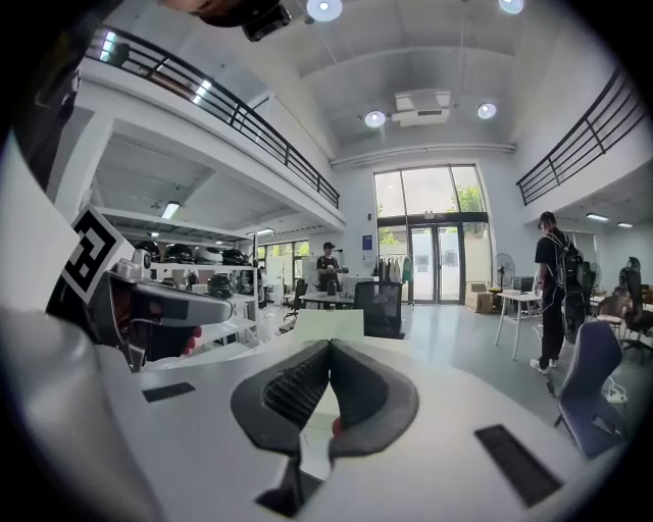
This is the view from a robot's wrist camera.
**Question:** distance from camera to pixel column 247, row 128, in centimetres? A rough figure will do.
**Answer:** 217 centimeters

**Question:** distance from camera to pixel column 274, row 332, in centimetres? A rough figure will do.
**Answer:** 389 centimeters

**Question:** distance from camera to pixel column 404, row 244, in centimetres? A rough figure will do.
**Answer:** 525 centimeters

**Question:** distance from camera to pixel column 347, row 125, in centimetres? A rough figure will do.
**Answer:** 466 centimeters

**Question:** distance from camera to pixel column 461, row 207, in centimetres? A rough figure will do.
**Answer:** 437 centimeters

**Question:** distance from camera to pixel column 356, row 272, in centimetres? A rough figure will do.
**Answer:** 573 centimeters

**Question:** If I'm looking through this camera, how far away is pixel column 273, row 180, in centimetres? A rough figure will do.
**Answer:** 258 centimeters

